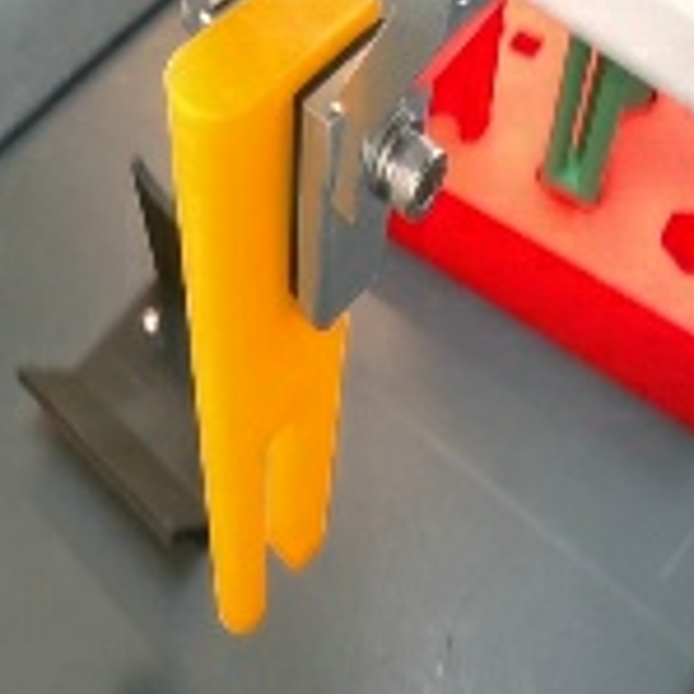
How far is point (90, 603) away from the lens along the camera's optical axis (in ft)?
1.153

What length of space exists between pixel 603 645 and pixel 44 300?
34.8cm

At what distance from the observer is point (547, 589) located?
1.172ft

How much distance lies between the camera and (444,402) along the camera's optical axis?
407 mm

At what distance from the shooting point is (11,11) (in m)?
0.519

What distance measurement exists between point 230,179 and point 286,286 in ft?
0.100

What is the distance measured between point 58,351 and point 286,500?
0.267 meters

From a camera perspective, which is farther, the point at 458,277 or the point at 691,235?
the point at 458,277

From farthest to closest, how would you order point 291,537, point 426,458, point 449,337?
point 449,337 > point 426,458 > point 291,537

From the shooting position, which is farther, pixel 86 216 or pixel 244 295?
pixel 86 216

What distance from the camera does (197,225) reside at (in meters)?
0.128

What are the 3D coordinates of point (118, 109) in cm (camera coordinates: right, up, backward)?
(-17.0, 13.3, -52.9)

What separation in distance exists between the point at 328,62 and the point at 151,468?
0.906 feet

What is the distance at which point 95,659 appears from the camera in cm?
33.8

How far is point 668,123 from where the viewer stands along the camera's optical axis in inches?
17.13

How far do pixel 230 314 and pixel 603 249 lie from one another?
294mm

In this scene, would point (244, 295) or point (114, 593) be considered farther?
point (114, 593)

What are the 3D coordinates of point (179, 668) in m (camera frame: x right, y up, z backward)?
(-0.080, -0.116, -0.337)

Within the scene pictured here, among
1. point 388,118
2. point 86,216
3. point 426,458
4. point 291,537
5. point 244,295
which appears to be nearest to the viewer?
point 388,118

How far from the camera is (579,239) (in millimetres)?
394

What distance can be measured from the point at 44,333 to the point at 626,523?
337 millimetres

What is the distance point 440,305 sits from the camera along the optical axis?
0.439 m

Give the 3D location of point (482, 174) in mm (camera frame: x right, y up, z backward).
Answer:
(74, 72, -418)
